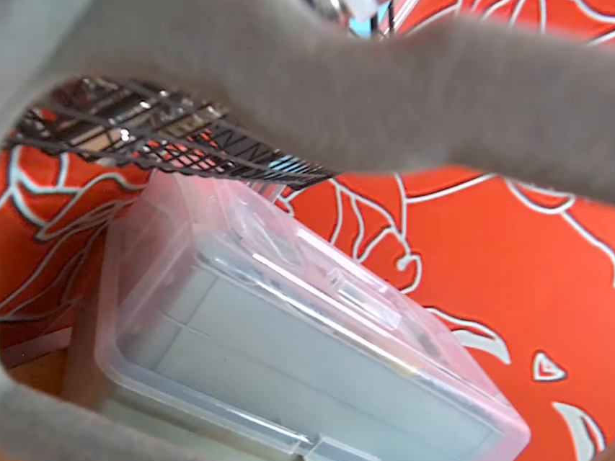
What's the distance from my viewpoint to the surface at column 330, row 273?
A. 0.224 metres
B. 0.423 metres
B
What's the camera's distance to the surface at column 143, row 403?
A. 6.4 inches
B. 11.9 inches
B
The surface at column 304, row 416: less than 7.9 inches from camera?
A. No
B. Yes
A
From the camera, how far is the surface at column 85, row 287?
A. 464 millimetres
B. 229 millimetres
A
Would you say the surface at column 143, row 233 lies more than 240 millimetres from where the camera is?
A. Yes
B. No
A
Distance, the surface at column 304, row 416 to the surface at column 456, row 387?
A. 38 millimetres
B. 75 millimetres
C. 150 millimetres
C
